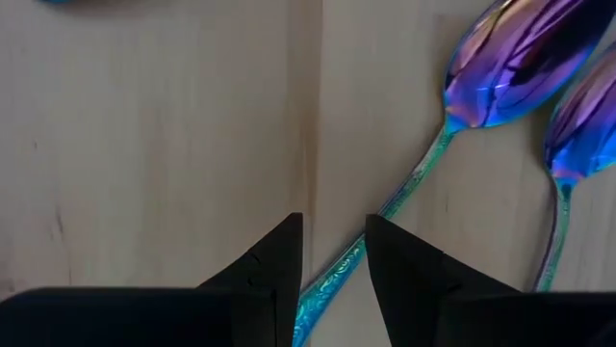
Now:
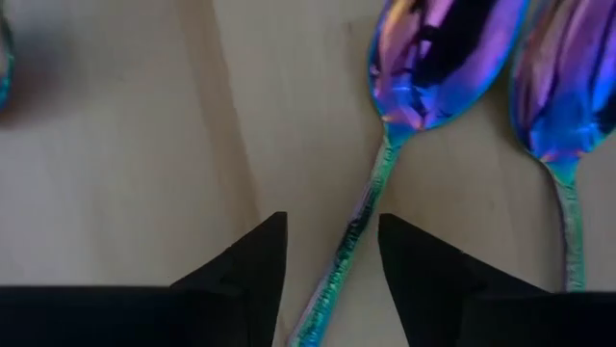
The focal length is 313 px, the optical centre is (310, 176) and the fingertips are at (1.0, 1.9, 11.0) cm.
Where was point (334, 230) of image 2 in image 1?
[368, 208]
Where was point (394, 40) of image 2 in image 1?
[493, 39]
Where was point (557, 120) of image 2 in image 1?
[583, 144]
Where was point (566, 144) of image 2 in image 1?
[577, 166]
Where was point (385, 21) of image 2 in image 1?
[489, 19]
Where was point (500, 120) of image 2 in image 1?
[534, 134]
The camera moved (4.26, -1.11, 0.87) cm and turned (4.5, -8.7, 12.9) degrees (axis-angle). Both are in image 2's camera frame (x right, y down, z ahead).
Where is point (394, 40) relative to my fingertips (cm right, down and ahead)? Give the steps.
Same point in image 1: (493, 39)
Lens distortion: small
Corrected for the turn = (493, 39) rotated by (-4.5, 8.7, -12.9) degrees = (518, 11)
Disparity in x = 518 − 394 = 124 px
Pixels from centre = 518 − 310 = 208 px
Depth = (focal length × move right − pixels from centre × move ahead) / disparity = (313 × 4.26 − 208 × 0.87) / 124 = (1333.38 − 180.96) / 124 = 1152.42 / 124 = 9.3 cm
Right of the camera = (x − centre x) × depth / focal length = (394 − 310) × 9.3 / 313 = 2.5 cm
Down from the camera = (y − centre y) × depth / focal length = (40 − 176) × 9.3 / 313 = -4.0 cm
From the fingertips = (right, down, depth) − fingertips = (2.5, -4.0, 9.3) − (1.0, 1.9, 11.0) = (1.5, -5.9, -1.7) cm
Between the fingers? no
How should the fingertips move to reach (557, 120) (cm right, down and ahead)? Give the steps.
Same point in image 1: (583, 144)
Lens distortion: small
Corrected for the turn = (583, 144) rotated by (-4.5, 8.7, -12.9) degrees = (661, 91)
Disparity in x = 661 − 557 = 104 px
Pixels from centre = 661 − 310 = 351 px
Depth = (focal length × move right − pixels from centre × move ahead) / disparity = (313 × 4.26 − 351 × 0.87) / 104 = (1333.38 − 305.37) / 104 = 1028.01 / 104 = 9.9 cm
Right of the camera ≈ 8.0 cm
Down from the camera ≈ -1.8 cm
From the fingertips = (right, down, depth) − fingertips = (8.0, -1.8, 9.9) − (1.0, 1.9, 11.0) = (7.0, -3.7, -1.1) cm
Between the fingers? no
